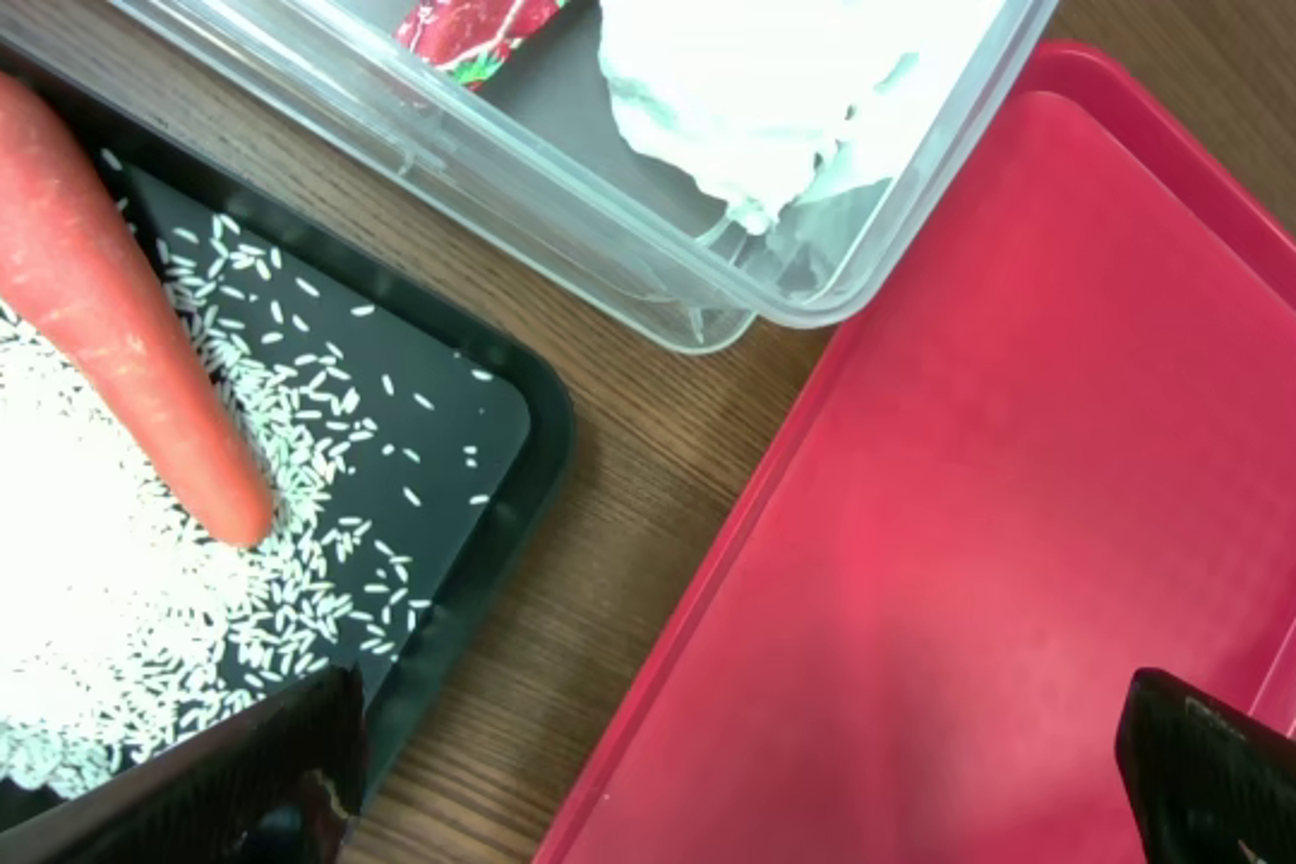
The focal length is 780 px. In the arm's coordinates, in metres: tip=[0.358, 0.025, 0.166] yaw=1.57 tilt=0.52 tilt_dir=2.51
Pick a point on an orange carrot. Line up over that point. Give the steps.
Orange carrot: at (66, 267)
Where the gripper would land: (577, 510)
Offset right in the picture ~ -0.126 m
Offset up in the picture ~ 0.069 m
Picture right, in the arm's axes = (cos(yaw), sin(yaw)) = (cos(1.57), sin(1.57)) = (0.001, 1.000)
Picture up, in the arm's axes = (-sin(yaw), cos(yaw)) = (-1.000, 0.001)
Move = offset right * picture right + offset up * picture up = -0.126 * (0.001, 1.000) + 0.069 * (-1.000, 0.001) = (-0.069, -0.126) m
Target = tip + move = (0.358, 0.025) + (-0.069, -0.126) = (0.289, -0.101) m
Length of the move = sqrt((-0.069)**2 + (-0.126)**2) = 0.144 m
Lined up already (within 0.02 m)? 0.144 >= 0.02, so no
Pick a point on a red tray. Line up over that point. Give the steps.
Red tray: at (1086, 481)
Where the gripper would land: (577, 510)
Offset right in the picture ~ 0.210 m
Offset up in the picture ~ 0.004 m
Picture right, in the arm's axes = (cos(yaw), sin(yaw)) = (cos(1.57), sin(1.57)) = (0.001, 1.000)
Picture up, in the arm's axes = (-sin(yaw), cos(yaw)) = (-1.000, 0.001)
Move = offset right * picture right + offset up * picture up = 0.210 * (0.001, 1.000) + 0.004 * (-1.000, 0.001) = (-0.004, 0.210) m
Target = tip + move = (0.358, 0.025) + (-0.004, 0.210) = (0.354, 0.235) m
Length of the move = sqrt((-0.004)**2 + 0.210**2) = 0.210 m
Lined up already (within 0.02 m)? 0.210 >= 0.02, so no
